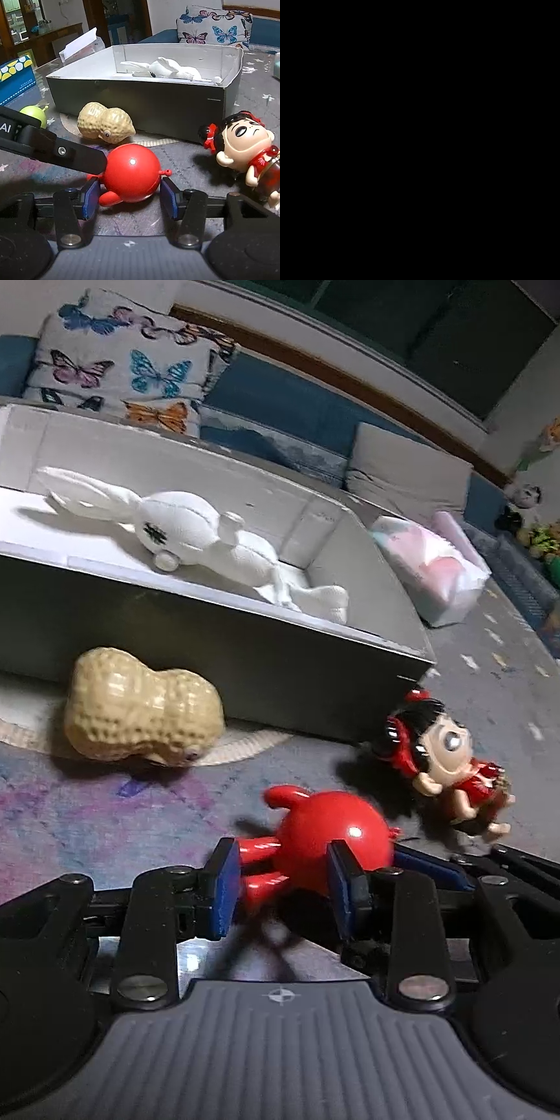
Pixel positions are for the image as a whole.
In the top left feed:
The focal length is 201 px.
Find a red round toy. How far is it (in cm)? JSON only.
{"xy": [130, 174], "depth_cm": 12.8}
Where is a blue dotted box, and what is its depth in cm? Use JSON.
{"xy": [2, 84], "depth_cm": 44.6}
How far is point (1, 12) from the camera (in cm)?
306.2
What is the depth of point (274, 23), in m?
1.234
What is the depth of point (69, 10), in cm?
228.7
